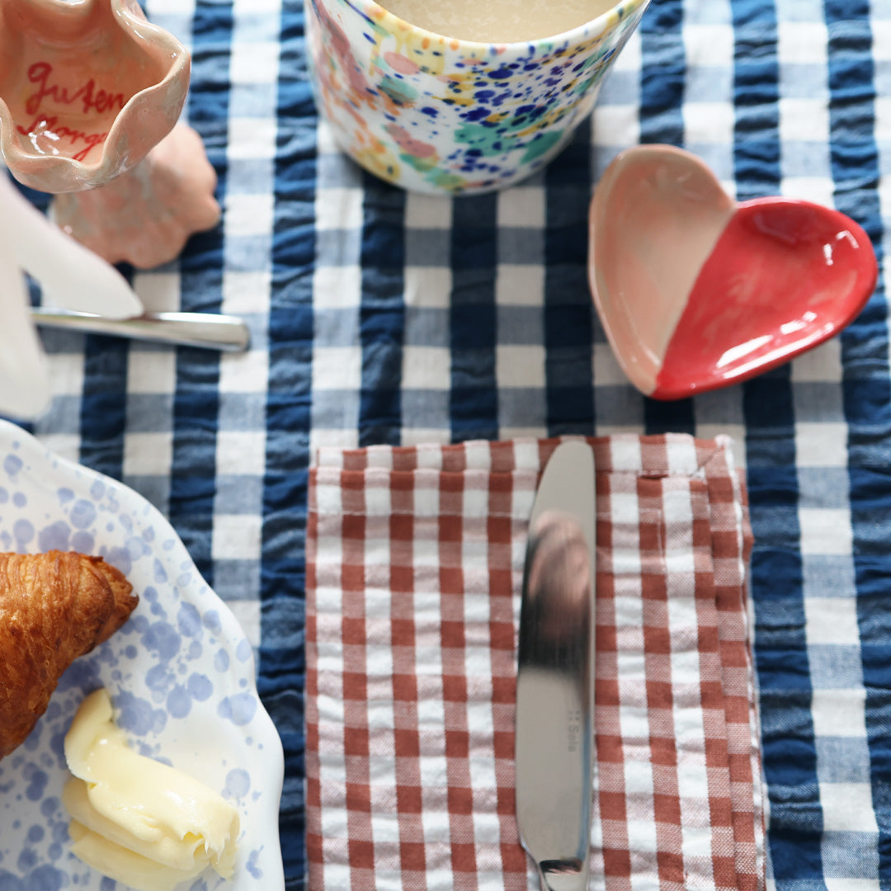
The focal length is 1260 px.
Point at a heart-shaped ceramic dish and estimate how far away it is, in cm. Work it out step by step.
Location: (716, 274)
Edges: (591, 249), (864, 303)
Apparent size = sqrt((864 - 591)**2 + (303 - 249)**2) = 278 px
True size ~ 8.0 cm
Distance from the camera = focal length * true size / apparent size = 1260 * 8.0 / 278 = 36.3 cm
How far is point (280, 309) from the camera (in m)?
0.375
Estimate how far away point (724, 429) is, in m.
0.372
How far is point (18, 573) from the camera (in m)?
0.332
